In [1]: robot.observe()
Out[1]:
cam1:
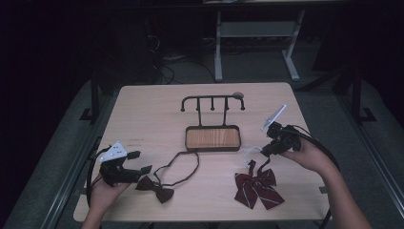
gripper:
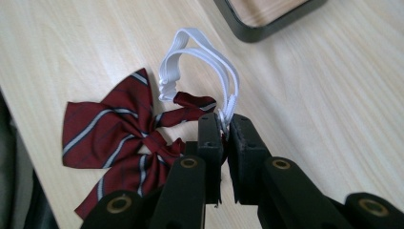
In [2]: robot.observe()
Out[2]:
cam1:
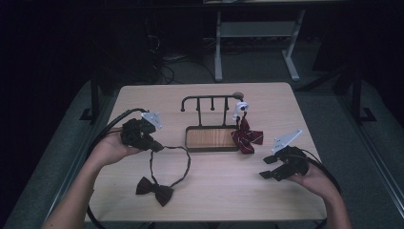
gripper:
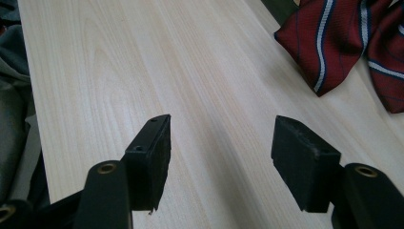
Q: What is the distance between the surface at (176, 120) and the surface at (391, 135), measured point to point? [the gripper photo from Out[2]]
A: 15.5 centimeters.
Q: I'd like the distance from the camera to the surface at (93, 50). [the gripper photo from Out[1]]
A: 20.4 centimeters.
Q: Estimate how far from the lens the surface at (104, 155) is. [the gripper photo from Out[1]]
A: 18.4 centimeters.
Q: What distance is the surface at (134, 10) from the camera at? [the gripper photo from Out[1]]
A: 20.3 centimeters.
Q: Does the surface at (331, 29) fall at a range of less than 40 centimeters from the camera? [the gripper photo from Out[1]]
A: Yes.
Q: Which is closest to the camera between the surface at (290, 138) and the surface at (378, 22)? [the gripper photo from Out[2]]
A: The surface at (290, 138).
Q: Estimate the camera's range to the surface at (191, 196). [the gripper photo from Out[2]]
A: 14.7 centimeters.
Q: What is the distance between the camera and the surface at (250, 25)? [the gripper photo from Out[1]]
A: 18.2 centimeters.
